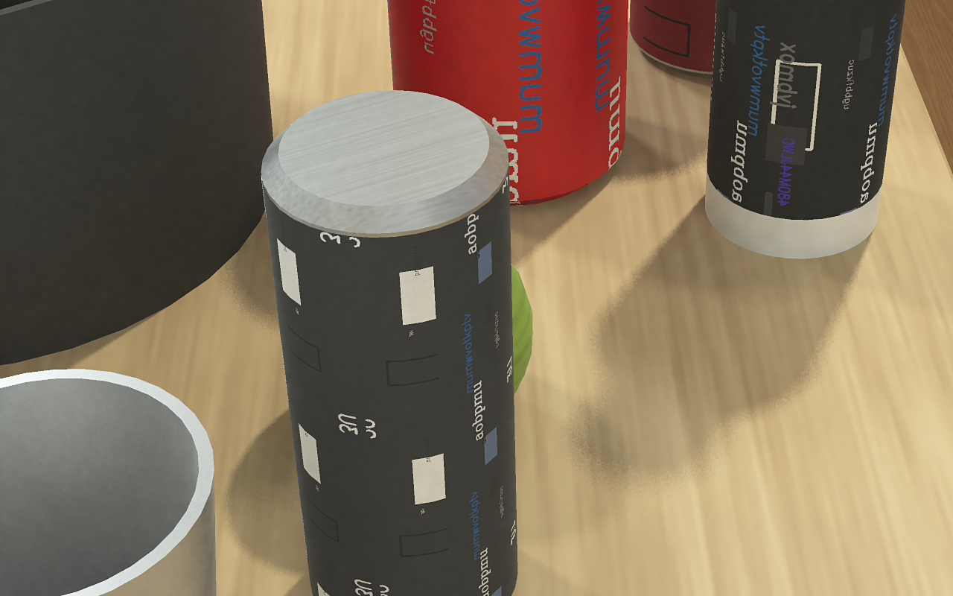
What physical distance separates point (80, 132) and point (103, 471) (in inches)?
5.78

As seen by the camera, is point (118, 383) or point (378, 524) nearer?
point (118, 383)

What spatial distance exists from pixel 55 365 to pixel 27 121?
0.082 metres

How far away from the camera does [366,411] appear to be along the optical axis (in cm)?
40.4

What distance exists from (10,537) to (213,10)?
19.4 cm

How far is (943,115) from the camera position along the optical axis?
238.5 centimetres

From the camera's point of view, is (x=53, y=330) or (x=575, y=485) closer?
(x=575, y=485)

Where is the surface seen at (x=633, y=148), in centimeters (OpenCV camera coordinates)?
(5.4, -5.1, 63.2)

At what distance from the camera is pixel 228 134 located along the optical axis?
1.854 ft

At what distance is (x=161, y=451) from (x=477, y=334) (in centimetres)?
7.2

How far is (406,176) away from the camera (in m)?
0.382

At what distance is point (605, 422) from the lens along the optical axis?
0.521 m

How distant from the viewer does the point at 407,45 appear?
1.909ft

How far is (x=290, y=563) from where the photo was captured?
1.578 ft

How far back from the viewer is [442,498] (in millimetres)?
421

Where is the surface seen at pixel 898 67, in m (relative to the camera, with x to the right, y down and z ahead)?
(0.153, -0.084, 0.669)

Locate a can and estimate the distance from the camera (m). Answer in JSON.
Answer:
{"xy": [397, 343], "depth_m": 0.391}

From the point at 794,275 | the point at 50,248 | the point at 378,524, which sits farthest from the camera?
the point at 794,275
